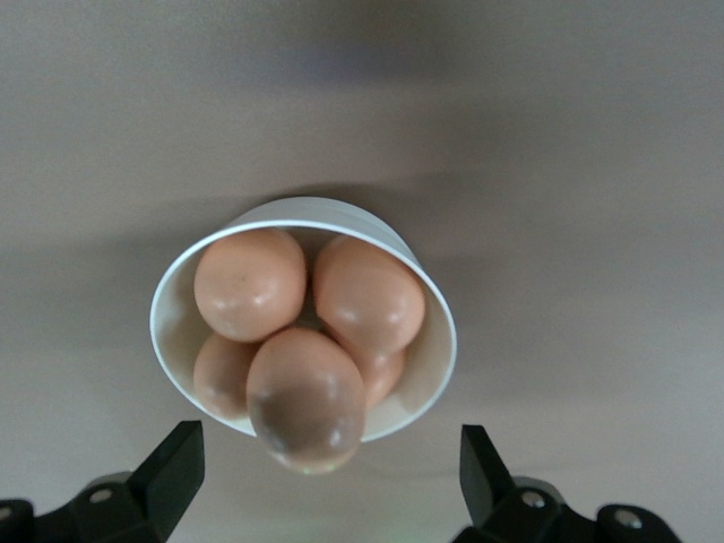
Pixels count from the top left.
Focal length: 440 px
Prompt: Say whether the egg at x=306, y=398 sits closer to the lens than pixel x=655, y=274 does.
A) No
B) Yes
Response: B

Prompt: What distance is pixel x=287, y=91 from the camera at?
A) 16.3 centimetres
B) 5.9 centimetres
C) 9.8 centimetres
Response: A

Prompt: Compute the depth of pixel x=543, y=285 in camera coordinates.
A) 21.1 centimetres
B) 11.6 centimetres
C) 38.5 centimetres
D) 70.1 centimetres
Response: A

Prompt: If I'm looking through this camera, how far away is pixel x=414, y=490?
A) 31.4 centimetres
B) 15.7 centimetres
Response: A

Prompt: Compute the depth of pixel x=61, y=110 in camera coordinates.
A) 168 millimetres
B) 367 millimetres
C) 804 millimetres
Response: A

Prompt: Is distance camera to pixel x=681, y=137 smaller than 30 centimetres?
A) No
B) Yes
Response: B

